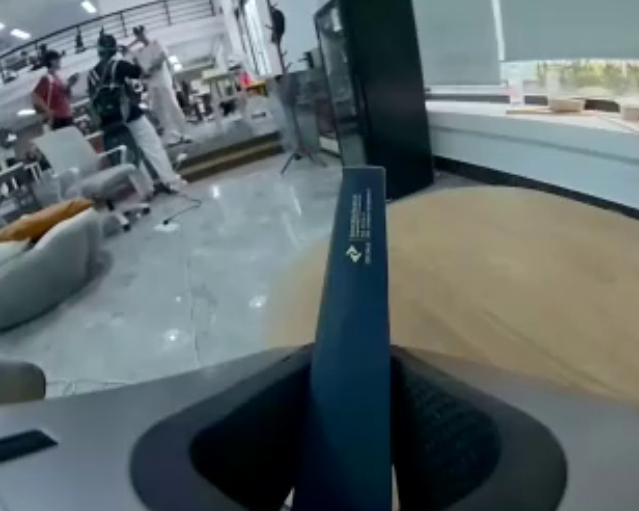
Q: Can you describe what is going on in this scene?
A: A gripper is in the foreground of a bright indoor space with a shiny grey floor, with a rounded tan surface on the right. In the background at the left, a few people stand near an office chair, and a grey sofa with an orange cushion sits in front of them. A tall dark panel or cabinet stands near windows with blinds.
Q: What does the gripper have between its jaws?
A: A slim dark-blue box
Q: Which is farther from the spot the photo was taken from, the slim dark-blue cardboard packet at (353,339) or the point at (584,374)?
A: The point at (584,374).
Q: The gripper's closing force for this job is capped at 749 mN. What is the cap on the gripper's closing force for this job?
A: 749 mN
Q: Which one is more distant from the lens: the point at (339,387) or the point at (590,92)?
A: The point at (590,92).
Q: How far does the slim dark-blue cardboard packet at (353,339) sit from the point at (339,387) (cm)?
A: Approximately 1.5 cm.
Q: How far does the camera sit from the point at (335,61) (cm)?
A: Approximately 133.3 cm.
